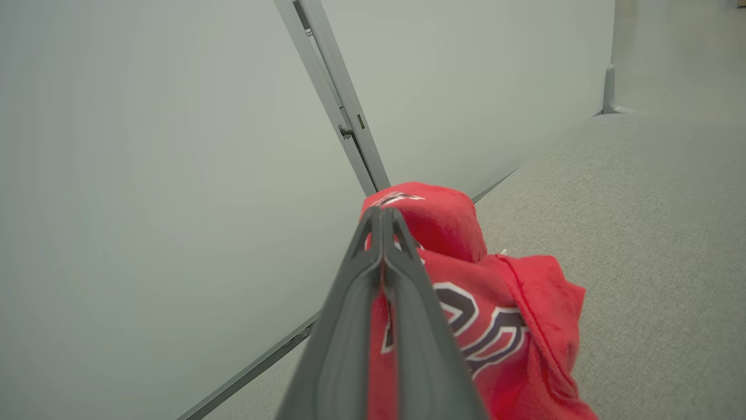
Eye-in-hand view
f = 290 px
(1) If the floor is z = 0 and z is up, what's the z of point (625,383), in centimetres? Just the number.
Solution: 0.0
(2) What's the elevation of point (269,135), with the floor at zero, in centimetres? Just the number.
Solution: 19.7
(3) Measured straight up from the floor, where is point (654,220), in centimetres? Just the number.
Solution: 0.0
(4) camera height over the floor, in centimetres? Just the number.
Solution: 32.1
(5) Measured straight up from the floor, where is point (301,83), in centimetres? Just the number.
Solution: 26.4
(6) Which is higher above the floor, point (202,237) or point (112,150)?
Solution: point (112,150)
